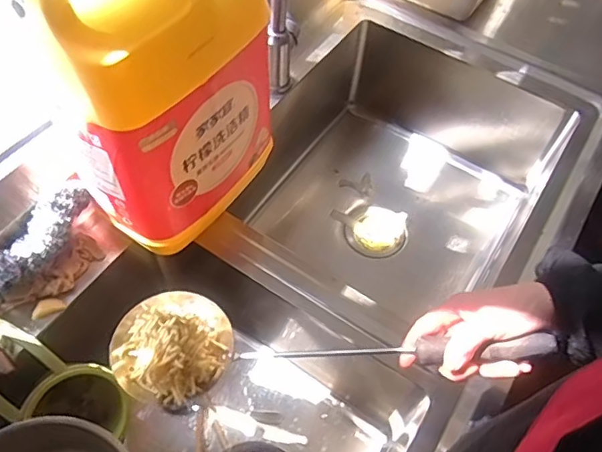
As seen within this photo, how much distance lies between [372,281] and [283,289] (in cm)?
29.1

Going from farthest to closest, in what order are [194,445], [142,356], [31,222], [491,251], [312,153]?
[312,153] → [491,251] → [194,445] → [31,222] → [142,356]

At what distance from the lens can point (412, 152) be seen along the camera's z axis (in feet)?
3.376

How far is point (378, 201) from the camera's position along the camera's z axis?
0.982 meters

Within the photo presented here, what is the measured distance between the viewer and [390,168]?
3.352 feet

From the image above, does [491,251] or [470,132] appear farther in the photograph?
[470,132]

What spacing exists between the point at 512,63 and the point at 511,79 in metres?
0.034

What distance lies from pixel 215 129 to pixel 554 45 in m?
0.693

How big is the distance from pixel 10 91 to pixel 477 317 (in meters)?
0.690

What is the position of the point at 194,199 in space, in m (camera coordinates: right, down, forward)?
(-0.121, -0.030, 0.600)

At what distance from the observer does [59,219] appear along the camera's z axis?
594mm

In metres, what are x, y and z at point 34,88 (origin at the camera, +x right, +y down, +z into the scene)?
(-0.377, -0.194, 0.746)

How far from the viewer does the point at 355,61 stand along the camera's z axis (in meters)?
1.017

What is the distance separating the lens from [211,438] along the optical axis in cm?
74.9

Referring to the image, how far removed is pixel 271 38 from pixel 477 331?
50.7 centimetres

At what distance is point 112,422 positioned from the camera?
686mm

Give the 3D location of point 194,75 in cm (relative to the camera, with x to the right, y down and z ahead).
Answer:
(-9.9, -14.1, 49.5)

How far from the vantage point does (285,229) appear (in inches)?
36.37

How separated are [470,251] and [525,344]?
0.520m

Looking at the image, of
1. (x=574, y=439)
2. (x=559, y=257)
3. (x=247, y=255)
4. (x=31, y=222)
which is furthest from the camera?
(x=247, y=255)

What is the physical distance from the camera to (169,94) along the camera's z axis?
48.1 centimetres

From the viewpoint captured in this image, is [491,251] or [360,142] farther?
[360,142]

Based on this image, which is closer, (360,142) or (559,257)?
(559,257)
